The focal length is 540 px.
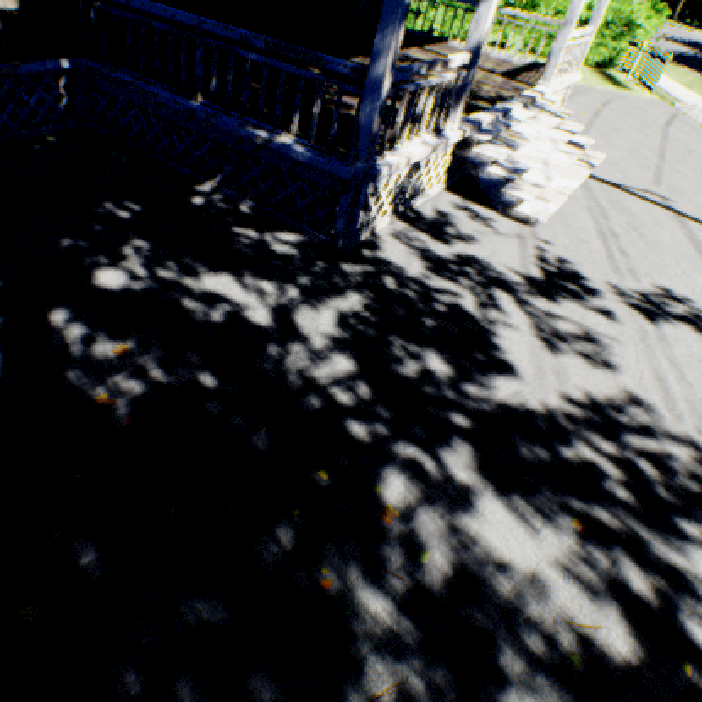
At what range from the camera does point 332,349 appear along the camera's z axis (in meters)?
5.13

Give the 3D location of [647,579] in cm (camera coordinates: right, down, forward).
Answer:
(195, 150, 403)

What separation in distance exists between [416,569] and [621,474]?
81.9 inches

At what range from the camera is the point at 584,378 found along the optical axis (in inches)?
221

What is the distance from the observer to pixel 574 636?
11.8ft

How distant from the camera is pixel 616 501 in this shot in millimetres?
4491

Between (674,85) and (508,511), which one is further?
(674,85)

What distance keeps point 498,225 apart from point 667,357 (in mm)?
2898

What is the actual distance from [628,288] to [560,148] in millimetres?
4356

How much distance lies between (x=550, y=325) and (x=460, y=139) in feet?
11.5

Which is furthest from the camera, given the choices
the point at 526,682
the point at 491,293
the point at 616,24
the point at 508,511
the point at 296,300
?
the point at 616,24

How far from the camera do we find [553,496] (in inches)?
173

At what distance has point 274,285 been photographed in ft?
18.8

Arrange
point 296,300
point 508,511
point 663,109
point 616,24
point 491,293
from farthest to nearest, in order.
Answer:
point 616,24 → point 663,109 → point 491,293 → point 296,300 → point 508,511

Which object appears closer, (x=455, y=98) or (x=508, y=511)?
(x=508, y=511)

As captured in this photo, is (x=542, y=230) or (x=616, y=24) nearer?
(x=542, y=230)

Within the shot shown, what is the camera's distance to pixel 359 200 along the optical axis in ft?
20.0

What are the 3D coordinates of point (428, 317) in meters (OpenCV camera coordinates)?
(0.80, -0.39, 5.87)

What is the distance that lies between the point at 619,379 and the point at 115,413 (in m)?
4.74

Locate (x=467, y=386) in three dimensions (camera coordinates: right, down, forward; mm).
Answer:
(1041, 297, 5144)

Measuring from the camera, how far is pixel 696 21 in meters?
50.2

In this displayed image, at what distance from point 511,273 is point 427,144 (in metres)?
1.96

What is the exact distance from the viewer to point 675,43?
113ft
